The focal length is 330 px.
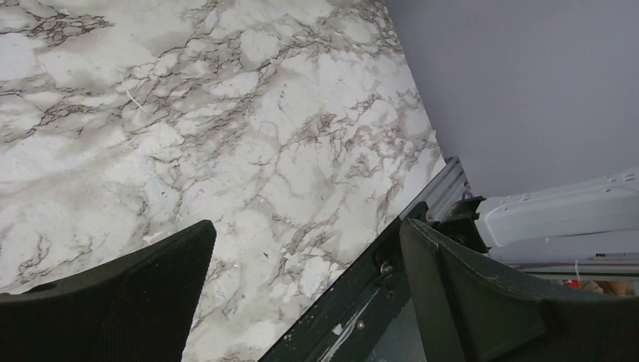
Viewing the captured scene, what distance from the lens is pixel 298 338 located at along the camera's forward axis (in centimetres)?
40.0

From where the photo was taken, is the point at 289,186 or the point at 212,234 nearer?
the point at 212,234

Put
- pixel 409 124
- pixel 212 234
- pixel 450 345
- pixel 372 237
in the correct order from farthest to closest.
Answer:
1. pixel 409 124
2. pixel 372 237
3. pixel 212 234
4. pixel 450 345

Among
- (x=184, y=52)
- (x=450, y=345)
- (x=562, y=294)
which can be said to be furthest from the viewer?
(x=184, y=52)

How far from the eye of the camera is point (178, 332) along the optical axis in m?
0.112

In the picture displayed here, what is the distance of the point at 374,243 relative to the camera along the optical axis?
1.737 feet

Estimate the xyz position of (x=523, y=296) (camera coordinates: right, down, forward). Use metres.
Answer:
(0.040, 0.022, 0.064)

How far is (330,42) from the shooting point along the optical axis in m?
0.540

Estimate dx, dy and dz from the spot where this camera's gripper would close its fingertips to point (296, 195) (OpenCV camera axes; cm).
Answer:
(-2.7, -0.4, 28.7)

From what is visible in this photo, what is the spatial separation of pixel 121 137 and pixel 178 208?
8.5 cm

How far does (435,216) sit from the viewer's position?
2.213 feet

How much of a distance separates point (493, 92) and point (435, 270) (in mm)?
683

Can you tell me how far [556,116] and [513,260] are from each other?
36.0 centimetres

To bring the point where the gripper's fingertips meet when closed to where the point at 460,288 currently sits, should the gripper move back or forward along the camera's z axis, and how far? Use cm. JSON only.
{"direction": "back", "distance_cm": 5.9}

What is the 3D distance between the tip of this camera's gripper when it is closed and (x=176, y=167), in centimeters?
23.6

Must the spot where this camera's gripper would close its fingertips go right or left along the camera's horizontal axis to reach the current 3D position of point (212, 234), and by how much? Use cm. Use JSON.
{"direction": "left", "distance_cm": 4.4}

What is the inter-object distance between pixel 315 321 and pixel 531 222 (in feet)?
0.999

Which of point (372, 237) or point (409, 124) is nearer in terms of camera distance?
point (372, 237)

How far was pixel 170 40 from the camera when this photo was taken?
1.154 ft

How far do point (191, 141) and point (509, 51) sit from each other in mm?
609

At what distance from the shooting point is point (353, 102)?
21.88 inches

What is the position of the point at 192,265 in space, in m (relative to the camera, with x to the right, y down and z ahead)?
(-0.049, 0.031, 0.124)

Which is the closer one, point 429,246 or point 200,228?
point 429,246

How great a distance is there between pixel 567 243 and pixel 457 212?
0.392 metres

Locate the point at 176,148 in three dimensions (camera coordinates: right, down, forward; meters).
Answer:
(-0.151, -0.038, 0.337)

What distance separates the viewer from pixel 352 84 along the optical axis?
22.12 inches

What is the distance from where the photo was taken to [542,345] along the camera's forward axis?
5.8 cm
